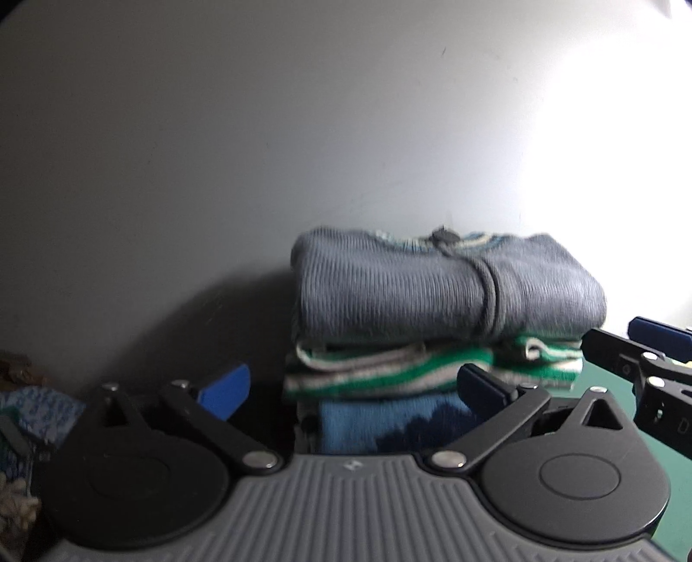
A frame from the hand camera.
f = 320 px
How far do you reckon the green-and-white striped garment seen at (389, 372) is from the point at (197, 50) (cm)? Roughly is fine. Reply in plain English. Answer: The distance of the green-and-white striped garment seen at (389, 372) from the point at (197, 50) is about 34 centimetres.
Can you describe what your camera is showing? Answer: A stack of folded knit and striped clothes sits in front of a plain wall, with my gripper in the foreground.
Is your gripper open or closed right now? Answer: My gripper is open.
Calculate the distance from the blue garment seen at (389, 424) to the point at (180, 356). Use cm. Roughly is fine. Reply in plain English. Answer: Taking depth into account, the blue garment seen at (389, 424) and the point at (180, 356) are 35 centimetres apart.
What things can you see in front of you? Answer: Folded garments, printed cloth, green surface, wall, gripper
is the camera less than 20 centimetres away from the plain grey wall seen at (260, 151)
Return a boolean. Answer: False
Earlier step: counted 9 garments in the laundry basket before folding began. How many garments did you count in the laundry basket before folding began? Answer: 9 garments
